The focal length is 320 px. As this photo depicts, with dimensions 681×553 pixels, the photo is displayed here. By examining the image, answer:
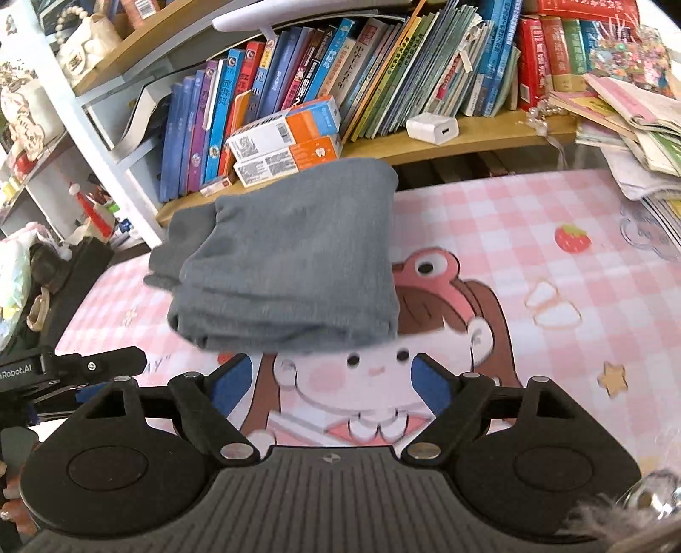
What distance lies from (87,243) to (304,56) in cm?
58.7

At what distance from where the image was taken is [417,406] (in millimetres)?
187

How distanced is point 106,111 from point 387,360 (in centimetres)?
59.0

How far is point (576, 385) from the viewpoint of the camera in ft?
0.493

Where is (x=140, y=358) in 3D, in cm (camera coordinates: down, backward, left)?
(4.5, -16.7, 11.6)

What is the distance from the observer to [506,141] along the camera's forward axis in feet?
0.999

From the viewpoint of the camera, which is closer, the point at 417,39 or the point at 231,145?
the point at 417,39

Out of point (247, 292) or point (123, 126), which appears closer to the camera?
point (247, 292)

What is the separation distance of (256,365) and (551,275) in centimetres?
25.3

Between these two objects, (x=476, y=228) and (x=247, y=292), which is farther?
(x=476, y=228)

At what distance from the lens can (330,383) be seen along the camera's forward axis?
0.727 feet

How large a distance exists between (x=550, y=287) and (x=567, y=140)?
221 millimetres

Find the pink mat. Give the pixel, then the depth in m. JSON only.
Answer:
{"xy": [532, 238], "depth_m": 0.243}

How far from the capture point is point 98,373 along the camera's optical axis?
0.459 feet

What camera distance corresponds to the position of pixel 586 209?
0.238m

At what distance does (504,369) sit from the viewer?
0.591 feet

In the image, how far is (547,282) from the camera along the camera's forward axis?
208mm

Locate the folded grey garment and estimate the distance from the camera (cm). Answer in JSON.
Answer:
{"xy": [294, 260], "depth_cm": 22.5}

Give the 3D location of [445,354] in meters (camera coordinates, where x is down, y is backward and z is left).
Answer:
(0.048, -0.205, -0.079)
